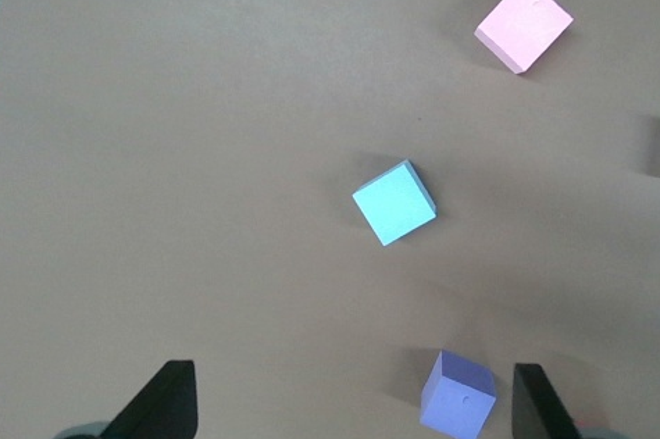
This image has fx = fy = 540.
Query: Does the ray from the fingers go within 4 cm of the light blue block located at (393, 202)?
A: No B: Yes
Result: B
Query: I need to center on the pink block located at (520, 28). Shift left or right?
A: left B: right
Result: B
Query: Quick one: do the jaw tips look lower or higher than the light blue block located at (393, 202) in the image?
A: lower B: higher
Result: A
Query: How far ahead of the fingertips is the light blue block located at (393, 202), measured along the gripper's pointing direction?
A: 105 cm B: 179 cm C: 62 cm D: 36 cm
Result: D
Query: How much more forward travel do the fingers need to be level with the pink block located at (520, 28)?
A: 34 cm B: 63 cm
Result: A
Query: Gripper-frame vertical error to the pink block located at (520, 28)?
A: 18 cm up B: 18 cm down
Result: A
